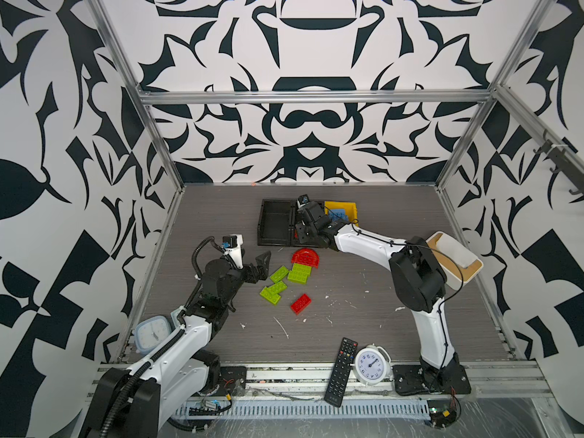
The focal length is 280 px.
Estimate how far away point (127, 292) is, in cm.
91.7
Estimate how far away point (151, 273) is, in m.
1.02
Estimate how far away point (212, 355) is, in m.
0.68
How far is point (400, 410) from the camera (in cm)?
71.8
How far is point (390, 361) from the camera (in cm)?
78.7
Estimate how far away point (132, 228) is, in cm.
94.5
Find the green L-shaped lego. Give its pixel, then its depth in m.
(272, 293), 0.892 m
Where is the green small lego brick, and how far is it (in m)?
(280, 273), 0.961 m
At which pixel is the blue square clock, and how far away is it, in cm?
(149, 332), 80.9 cm
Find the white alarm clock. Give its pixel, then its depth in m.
(372, 365), 0.759 m
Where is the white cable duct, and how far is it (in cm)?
(233, 409), 71.6 cm
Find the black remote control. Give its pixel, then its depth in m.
(346, 353), 0.792 m
